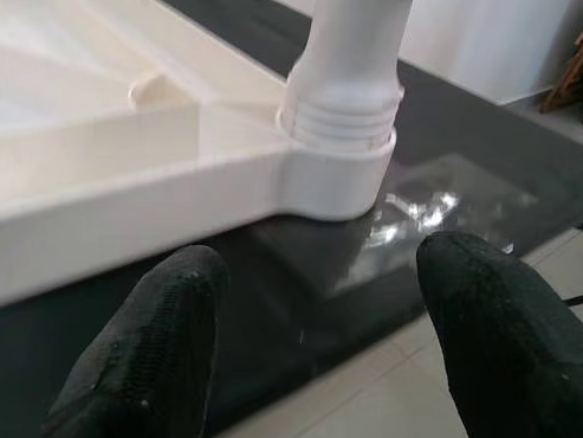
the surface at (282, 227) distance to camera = 20.9 cm
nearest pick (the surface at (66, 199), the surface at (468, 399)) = The surface at (468, 399)
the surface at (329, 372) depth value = 16.0 cm
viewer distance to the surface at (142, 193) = 15.8 cm
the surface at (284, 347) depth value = 15.9 cm
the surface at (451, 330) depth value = 8.4 cm
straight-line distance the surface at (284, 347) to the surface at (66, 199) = 8.2 cm
